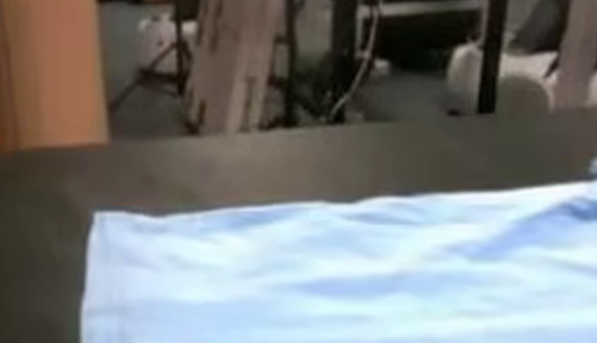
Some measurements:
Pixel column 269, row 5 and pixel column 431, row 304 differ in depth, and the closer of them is pixel column 431, row 304.
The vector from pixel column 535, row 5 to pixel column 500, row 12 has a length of 0.74 metres.
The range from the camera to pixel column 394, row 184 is 0.49 metres.
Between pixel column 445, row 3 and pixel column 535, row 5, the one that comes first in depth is pixel column 535, row 5.
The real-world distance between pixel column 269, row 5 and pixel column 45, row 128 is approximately 0.96 metres.
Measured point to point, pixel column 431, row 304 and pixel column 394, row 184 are 0.14 metres apart.
